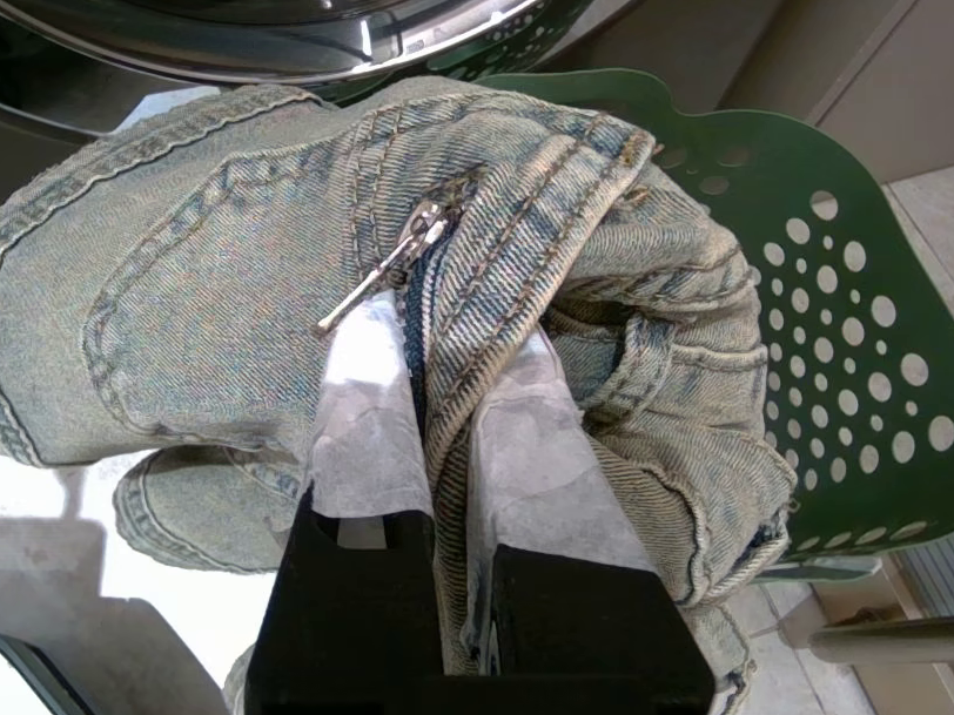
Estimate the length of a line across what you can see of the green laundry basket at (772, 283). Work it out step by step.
Actual size ≈ 29.2 cm
Opposite edges: (641, 73), (932, 539)
Size in pixels = sqrt((932 - 641)^2 + (539 - 73)^2) = 549 px
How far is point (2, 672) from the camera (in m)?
0.398
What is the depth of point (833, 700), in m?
0.617
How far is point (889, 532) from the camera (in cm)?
42.0
